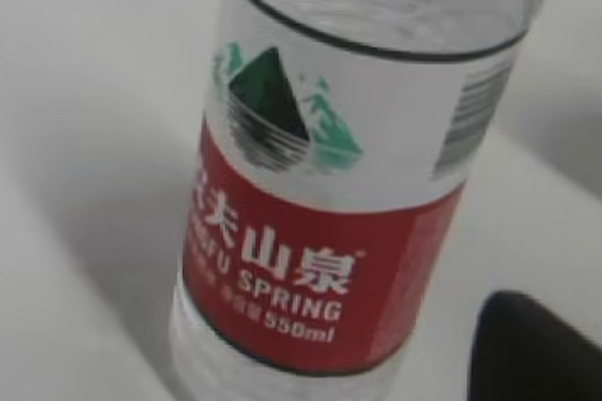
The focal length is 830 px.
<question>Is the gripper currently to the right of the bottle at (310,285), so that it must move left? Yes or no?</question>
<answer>No.</answer>
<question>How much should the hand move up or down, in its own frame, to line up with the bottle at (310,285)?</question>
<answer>It's 0.023 m down in the gripper's frame.</answer>
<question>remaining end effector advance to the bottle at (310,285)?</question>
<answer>Roughly 0.045 m ahead of the tips.</answer>
